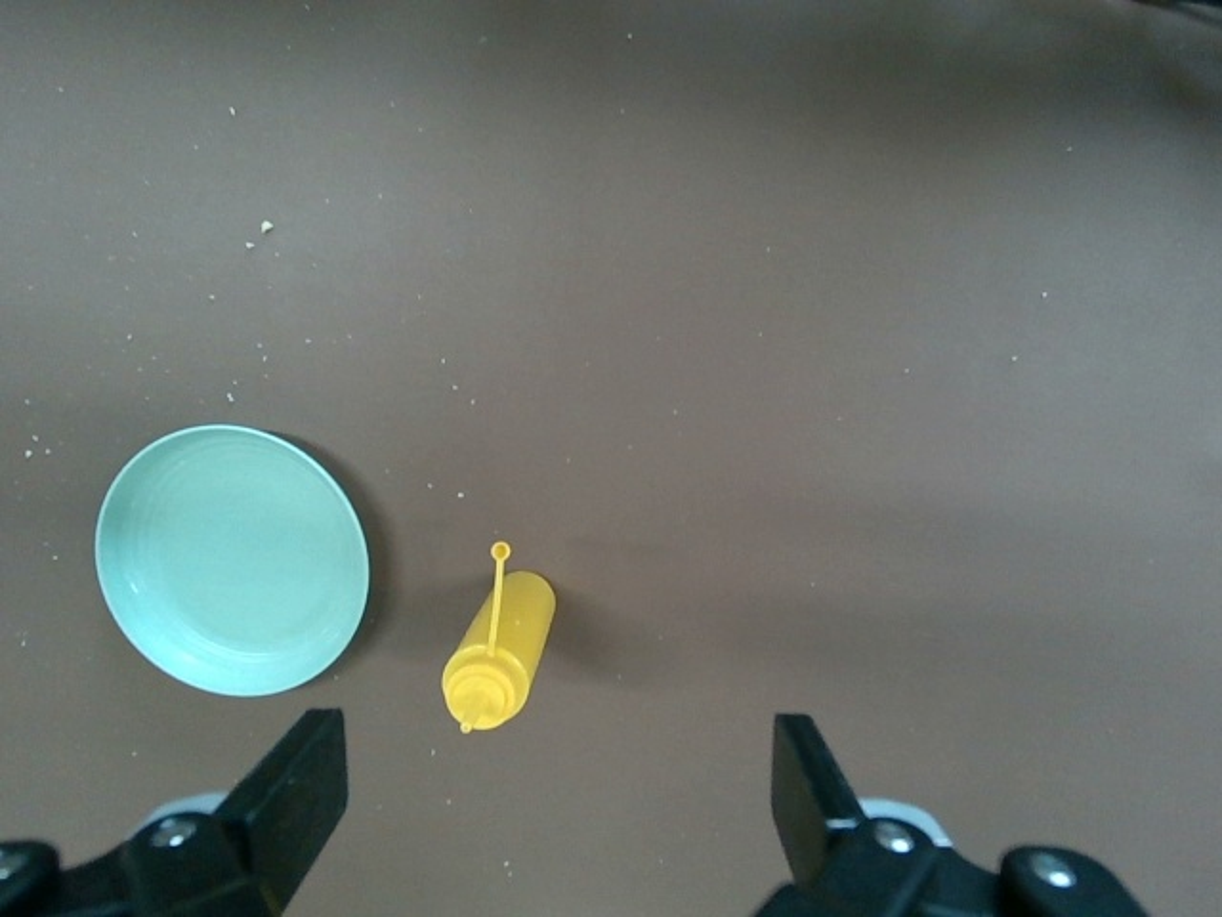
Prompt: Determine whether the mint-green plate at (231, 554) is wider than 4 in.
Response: yep

